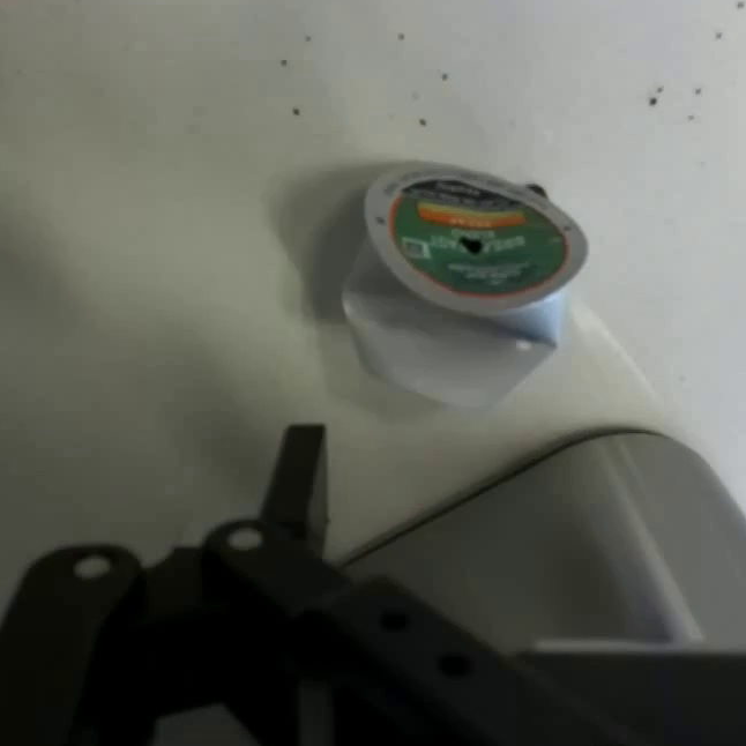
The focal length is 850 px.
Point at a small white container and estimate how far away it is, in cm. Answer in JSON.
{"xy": [471, 256], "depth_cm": 17.9}
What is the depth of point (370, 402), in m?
0.23
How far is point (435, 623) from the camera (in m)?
0.09
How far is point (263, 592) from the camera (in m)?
0.10
